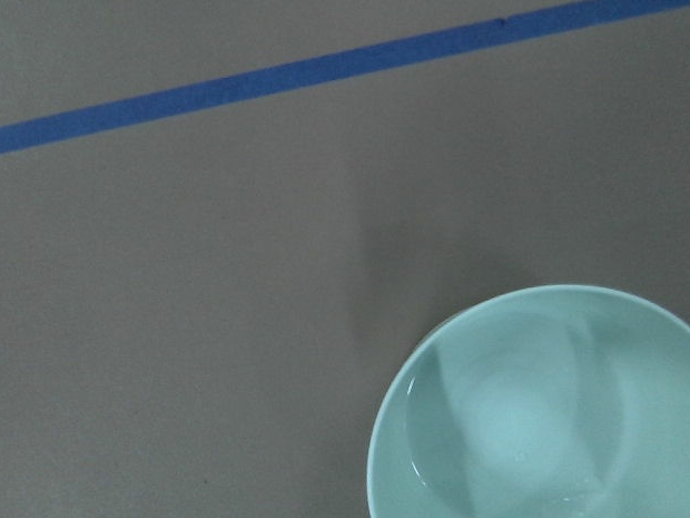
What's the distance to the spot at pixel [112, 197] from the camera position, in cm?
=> 20.4 centimeters.
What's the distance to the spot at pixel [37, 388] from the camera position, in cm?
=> 21.0 centimeters.
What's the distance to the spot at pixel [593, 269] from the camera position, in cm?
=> 20.9 centimeters.
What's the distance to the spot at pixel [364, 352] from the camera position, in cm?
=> 21.0 centimeters.
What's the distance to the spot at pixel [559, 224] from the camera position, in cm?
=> 20.6 centimeters.
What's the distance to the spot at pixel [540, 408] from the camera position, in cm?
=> 20.7 centimeters.
